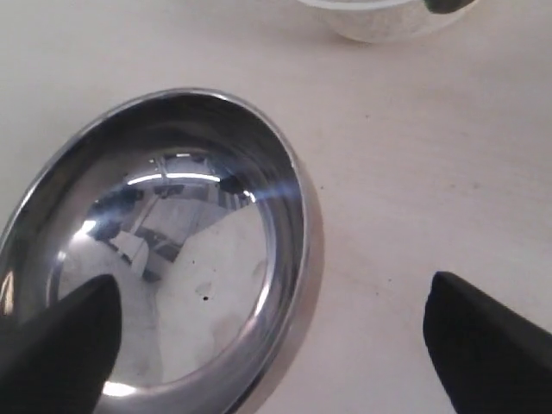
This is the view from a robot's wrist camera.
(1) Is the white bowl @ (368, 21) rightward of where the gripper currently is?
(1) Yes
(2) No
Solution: 1
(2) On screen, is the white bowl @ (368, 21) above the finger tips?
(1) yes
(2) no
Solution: 1
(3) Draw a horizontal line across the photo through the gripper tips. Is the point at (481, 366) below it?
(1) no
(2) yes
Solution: 2
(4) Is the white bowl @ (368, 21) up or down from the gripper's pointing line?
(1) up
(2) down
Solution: 1
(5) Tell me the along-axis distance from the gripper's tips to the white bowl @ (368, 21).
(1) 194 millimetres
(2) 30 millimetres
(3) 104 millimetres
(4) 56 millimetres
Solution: 3
